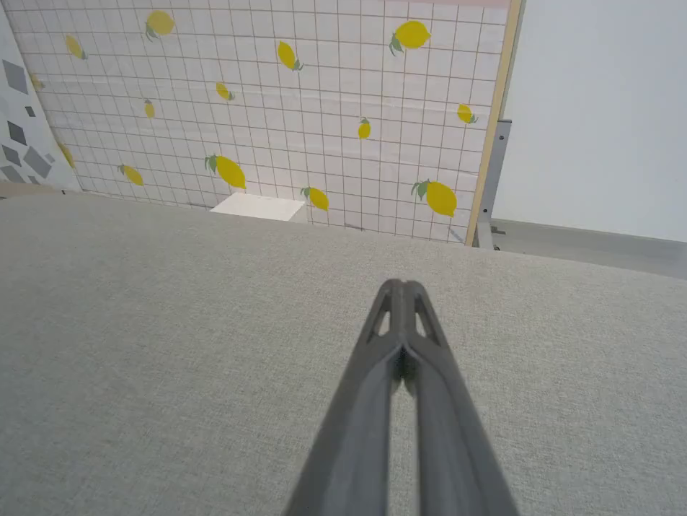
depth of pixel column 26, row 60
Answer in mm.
1033 mm
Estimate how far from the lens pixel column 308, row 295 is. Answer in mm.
338 mm
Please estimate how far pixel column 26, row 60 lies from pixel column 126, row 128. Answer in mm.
318 mm
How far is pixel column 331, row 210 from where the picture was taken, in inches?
39.7 in
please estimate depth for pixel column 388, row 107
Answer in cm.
80.8 cm
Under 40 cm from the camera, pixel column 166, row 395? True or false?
true
